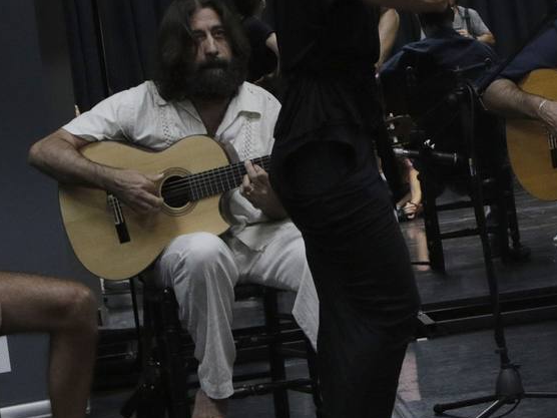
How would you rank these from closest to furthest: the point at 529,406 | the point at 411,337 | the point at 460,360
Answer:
the point at 411,337, the point at 529,406, the point at 460,360

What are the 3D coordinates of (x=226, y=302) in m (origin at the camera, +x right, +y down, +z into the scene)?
(-0.14, 0.25, 4.35)

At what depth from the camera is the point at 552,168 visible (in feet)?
15.3

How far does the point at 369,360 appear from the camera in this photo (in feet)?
10.9

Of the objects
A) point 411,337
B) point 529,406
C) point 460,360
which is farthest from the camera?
point 460,360

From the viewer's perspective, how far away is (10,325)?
12.9 feet

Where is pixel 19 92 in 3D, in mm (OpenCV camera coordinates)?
(-845, -382, 5252)

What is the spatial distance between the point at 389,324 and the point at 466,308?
291cm

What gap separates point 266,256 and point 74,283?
642 millimetres

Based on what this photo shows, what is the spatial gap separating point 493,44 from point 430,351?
1.27 meters

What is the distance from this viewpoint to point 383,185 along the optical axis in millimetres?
3359

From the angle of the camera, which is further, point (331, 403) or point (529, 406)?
point (529, 406)

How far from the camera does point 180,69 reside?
4.61 metres

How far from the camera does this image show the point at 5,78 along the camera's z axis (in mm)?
5243

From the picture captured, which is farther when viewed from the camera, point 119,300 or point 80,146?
point 119,300

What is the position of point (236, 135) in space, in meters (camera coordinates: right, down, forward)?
(-0.12, -0.21, 4.62)

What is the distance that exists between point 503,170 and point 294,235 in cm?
173

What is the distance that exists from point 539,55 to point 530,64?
0.13 feet

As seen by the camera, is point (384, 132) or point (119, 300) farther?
point (119, 300)

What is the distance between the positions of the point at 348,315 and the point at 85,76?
3018mm

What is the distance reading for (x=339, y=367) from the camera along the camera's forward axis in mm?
3378

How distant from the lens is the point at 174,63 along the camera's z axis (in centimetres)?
461

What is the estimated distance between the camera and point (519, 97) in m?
4.67
